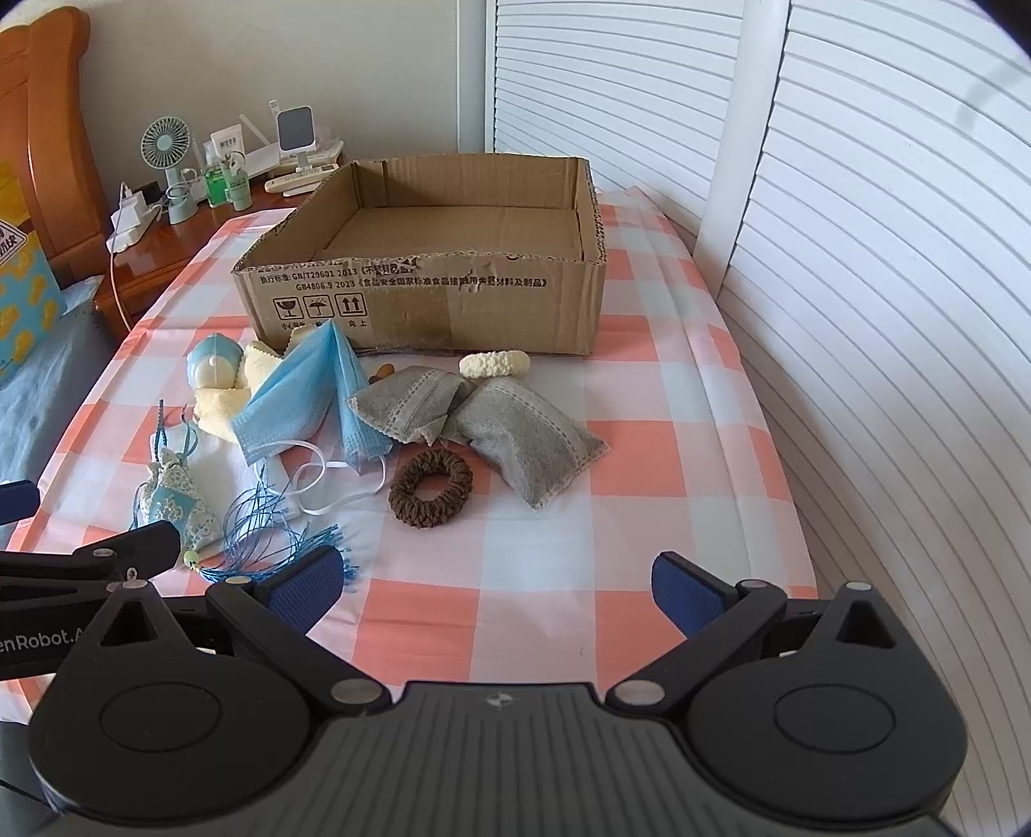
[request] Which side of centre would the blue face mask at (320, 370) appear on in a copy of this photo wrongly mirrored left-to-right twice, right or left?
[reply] Left.
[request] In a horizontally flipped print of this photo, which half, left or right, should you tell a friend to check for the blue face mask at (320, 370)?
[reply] Right.
